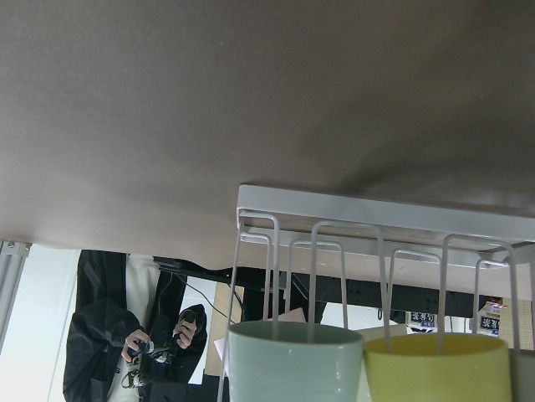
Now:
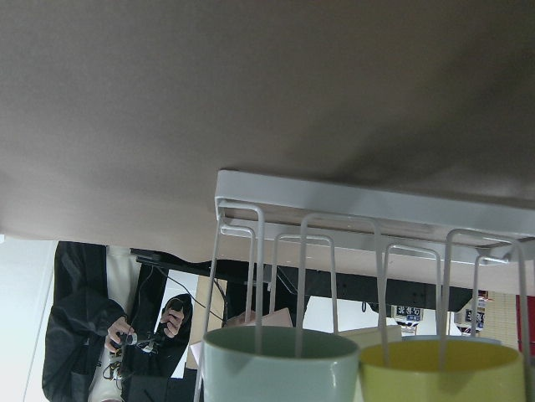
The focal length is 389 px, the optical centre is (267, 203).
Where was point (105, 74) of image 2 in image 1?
[155, 112]
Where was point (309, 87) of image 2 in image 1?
[315, 121]
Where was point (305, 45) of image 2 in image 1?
[310, 93]
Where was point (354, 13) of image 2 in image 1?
[345, 73]
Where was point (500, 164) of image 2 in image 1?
[480, 178]
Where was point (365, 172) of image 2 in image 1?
[367, 185]
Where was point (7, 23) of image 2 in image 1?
[87, 78]
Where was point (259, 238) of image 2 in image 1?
[275, 244]
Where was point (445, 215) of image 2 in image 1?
[439, 222]
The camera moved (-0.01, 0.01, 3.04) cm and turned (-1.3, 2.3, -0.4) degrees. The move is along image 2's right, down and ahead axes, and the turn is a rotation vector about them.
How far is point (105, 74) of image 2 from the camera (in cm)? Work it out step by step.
In image 1: (155, 112)
Lens distortion: small
With the camera's turn undone = (155, 112) rotated by (1.3, -2.3, 0.4) degrees = (138, 101)
Parallax in x = 138 − 105 = 33 px
Pixels from centre = 138 − 267 = -129 px
Depth = (focal length × move right − pixels from centre × move ahead) / parallax = (389 × (-0.01) − (-129) × 3.04) / 33 = (-3.89 − (-392.16)) / 33 = 388.27 / 33 = 11.8 cm
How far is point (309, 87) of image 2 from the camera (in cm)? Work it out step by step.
In image 1: (315, 121)
Lens distortion: small
With the camera's turn undone = (315, 121) rotated by (1.3, -2.3, 0.4) degrees = (300, 112)
Parallax in y = 112 − 87 = 25 px
Pixels from centre = 112 − 203 = -91 px
Depth = (focal length × move down − pixels from centre × move ahead) / parallax = (389 × 0.01 − (-91) × 3.04) / 25 = (3.89 − (-276.64)) / 25 = 280.53 / 25 = 11.2 cm
